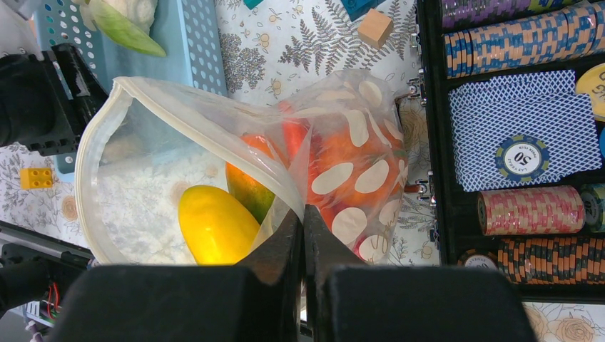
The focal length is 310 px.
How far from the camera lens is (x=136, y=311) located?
31mm

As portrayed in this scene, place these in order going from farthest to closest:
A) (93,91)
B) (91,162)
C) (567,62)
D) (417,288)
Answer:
(93,91) > (567,62) > (91,162) > (417,288)

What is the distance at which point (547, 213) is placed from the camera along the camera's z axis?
245 mm

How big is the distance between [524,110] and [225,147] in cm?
26.4

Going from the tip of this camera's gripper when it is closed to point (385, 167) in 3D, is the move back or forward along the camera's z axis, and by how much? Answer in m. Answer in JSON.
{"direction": "forward", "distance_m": 0.090}

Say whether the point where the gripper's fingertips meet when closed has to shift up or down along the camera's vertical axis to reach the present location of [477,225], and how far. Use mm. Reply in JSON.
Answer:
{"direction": "down", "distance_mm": 29}

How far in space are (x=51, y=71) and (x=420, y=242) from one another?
39.0 cm

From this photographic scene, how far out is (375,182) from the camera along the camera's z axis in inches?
8.97

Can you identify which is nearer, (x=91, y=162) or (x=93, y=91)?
(x=91, y=162)

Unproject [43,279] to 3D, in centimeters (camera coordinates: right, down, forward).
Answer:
(-40.6, 16.3, 47.3)

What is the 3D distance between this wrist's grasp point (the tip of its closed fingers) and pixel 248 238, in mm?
87

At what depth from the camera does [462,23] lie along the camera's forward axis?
0.880 ft

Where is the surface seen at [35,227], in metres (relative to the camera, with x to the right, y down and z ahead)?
(-0.448, 0.088, 0.506)

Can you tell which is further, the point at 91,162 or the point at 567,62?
the point at 567,62

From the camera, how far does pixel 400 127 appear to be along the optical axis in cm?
30.7

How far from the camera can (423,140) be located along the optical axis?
0.315m

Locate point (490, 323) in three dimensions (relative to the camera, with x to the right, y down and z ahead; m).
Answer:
(0.018, 0.015, 0.030)

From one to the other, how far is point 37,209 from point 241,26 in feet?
1.484

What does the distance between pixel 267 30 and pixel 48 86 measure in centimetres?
22.8

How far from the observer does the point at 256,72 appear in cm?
37.3

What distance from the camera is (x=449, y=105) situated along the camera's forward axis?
0.283 metres

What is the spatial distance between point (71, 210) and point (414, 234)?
50.3cm

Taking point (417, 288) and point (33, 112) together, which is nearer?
point (417, 288)

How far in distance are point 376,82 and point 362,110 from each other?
0.219ft

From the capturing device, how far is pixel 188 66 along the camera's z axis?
30.2cm

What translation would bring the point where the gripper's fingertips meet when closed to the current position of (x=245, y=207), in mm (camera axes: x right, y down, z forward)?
(-44, 7, 84)

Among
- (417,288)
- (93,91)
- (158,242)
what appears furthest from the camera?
(93,91)
